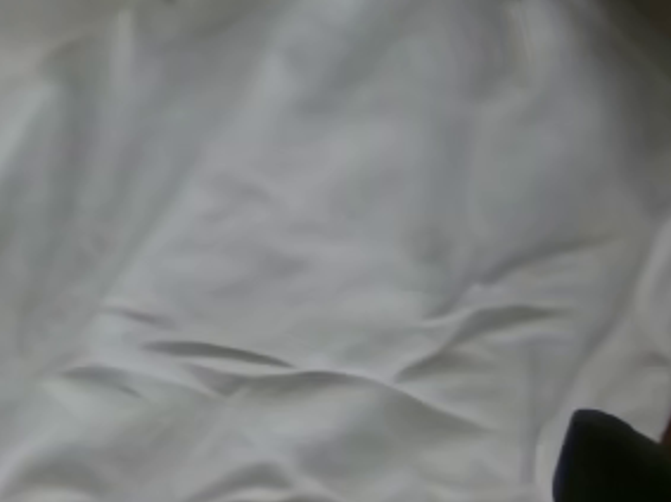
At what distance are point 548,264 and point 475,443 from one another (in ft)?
0.151

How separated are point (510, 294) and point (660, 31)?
0.188 feet

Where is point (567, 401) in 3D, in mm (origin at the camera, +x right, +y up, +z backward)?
(48, -31, -177)

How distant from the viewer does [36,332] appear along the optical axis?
176 millimetres

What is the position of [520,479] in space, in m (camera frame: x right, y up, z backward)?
(0.040, -0.051, -0.188)

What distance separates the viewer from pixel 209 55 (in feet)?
0.488

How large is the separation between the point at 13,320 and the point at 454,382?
0.102m

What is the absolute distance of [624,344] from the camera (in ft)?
0.560

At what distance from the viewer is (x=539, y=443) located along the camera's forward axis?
0.184m

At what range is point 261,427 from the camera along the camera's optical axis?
0.185 meters

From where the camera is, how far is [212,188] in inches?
6.32

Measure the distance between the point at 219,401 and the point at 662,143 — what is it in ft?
0.352

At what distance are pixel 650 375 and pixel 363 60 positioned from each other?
87mm

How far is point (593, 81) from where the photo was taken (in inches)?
5.90

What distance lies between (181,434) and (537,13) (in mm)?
122

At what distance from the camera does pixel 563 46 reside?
0.483 ft

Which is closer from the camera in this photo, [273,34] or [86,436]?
[273,34]

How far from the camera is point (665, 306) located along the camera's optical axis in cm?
16.9

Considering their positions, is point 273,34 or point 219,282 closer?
point 273,34

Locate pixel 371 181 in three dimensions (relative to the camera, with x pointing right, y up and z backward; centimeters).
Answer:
(0.7, 1.4, -15.9)
